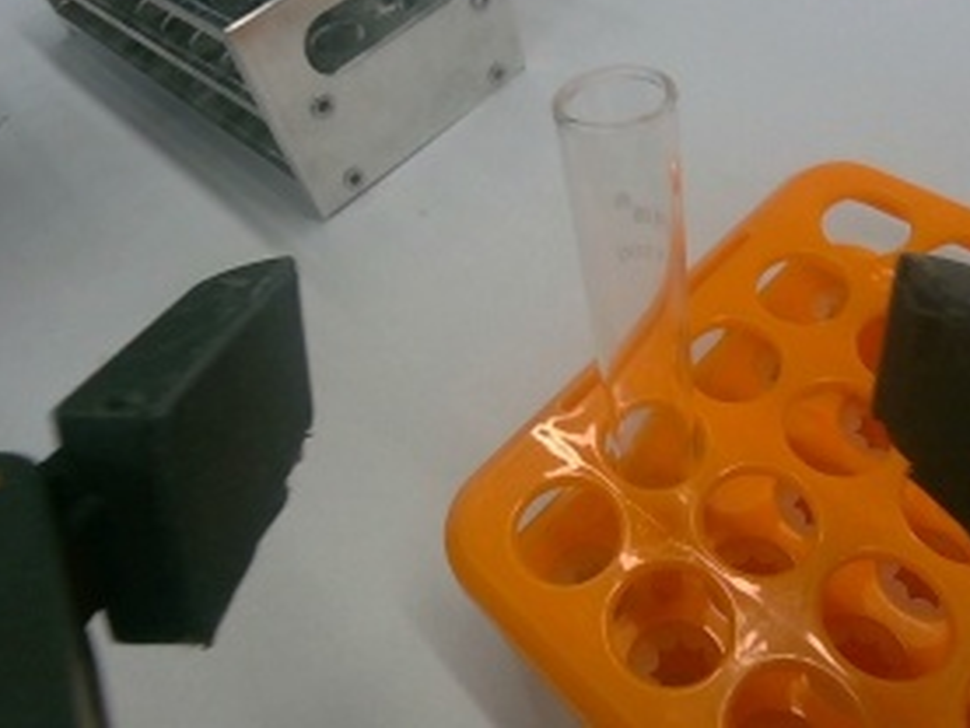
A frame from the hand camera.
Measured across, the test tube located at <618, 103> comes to 1.4cm.
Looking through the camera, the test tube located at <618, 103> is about 9.5cm away.
